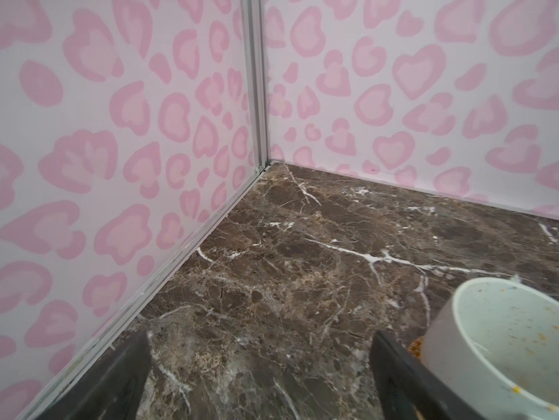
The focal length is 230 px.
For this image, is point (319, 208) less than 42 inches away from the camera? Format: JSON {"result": true}
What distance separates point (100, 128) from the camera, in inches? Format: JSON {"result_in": 10.5}
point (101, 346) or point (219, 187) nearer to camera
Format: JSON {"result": "point (101, 346)"}
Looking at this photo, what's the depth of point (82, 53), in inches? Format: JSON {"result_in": 9.3}
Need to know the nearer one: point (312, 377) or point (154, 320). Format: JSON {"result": "point (312, 377)"}
